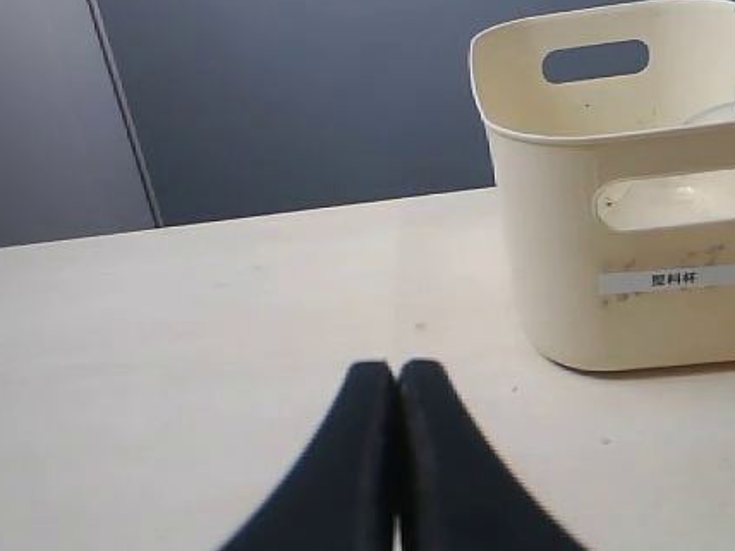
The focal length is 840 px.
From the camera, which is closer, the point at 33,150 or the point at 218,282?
the point at 218,282

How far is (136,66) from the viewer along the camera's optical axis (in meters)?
1.043

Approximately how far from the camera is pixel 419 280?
1.992 ft

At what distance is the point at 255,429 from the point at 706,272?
26.1 cm

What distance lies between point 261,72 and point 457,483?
99.5 centimetres

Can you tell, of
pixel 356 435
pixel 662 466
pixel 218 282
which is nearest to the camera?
pixel 356 435

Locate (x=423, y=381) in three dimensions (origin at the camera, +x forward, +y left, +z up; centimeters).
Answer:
(11.4, -0.7, -1.4)

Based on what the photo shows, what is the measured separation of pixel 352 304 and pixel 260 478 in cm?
16.9

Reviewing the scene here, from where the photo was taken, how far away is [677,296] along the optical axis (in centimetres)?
45.1

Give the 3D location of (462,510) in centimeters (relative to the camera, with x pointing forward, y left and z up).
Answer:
(8.1, -0.9, -2.2)

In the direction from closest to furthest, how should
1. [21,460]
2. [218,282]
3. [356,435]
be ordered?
1. [356,435]
2. [21,460]
3. [218,282]

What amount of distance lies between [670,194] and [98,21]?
2.378ft

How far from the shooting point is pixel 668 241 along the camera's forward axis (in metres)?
0.438

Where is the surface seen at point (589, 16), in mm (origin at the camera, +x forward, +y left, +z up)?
(609, -164, 191)

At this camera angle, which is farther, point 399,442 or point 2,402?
point 2,402

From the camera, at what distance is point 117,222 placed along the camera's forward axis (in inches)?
44.71

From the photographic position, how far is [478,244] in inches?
25.29

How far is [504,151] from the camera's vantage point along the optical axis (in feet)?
1.452

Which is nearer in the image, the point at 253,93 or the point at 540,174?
the point at 540,174

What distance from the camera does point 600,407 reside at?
46.2cm

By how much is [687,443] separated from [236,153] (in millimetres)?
769

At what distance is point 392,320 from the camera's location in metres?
0.567

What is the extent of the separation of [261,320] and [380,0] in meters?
0.539
